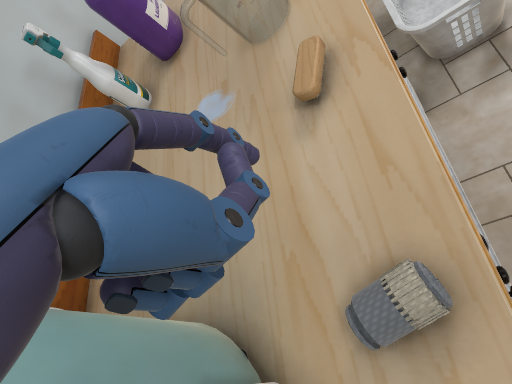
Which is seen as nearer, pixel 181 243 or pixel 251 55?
pixel 181 243

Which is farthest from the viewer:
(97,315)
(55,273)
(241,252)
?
(241,252)

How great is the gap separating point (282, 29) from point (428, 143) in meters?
0.349

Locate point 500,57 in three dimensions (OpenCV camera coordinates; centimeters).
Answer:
(88.7, -48.8, 125.6)

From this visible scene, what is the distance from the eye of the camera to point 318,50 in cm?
46.9

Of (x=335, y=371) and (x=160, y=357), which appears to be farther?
(x=335, y=371)

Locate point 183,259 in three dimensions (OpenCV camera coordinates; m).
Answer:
(-0.022, 0.020, 0.104)

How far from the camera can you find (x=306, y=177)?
0.449 metres

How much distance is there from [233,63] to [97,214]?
62.2cm

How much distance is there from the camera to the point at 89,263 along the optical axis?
3.24 inches

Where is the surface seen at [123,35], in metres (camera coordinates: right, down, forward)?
(-0.449, -0.530, 1.173)

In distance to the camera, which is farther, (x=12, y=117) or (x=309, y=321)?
(x=12, y=117)

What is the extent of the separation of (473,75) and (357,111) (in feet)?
3.781

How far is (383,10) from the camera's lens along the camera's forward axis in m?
1.682

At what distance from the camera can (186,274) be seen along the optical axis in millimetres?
131

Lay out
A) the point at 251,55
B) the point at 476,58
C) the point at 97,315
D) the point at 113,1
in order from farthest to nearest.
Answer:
the point at 476,58
the point at 113,1
the point at 251,55
the point at 97,315

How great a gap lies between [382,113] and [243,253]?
25.1 cm

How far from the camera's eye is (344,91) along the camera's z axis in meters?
0.458

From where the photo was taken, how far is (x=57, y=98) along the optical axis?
861 millimetres

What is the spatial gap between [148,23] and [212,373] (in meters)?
0.716

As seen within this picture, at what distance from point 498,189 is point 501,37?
59.7 cm

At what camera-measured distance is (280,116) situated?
52.0 cm

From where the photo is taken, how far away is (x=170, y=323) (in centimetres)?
39.2
